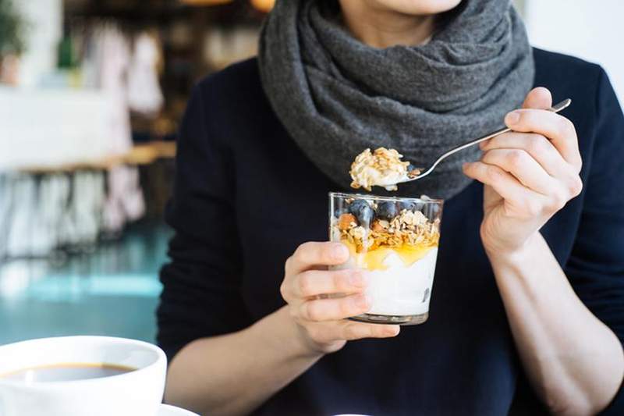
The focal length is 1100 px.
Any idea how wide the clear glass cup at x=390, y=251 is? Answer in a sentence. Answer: It's about 0.076 m across.
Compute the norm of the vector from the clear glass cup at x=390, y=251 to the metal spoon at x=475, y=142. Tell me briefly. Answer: Approximately 0.103 m.
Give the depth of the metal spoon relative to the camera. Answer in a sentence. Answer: The depth is 0.775 m.
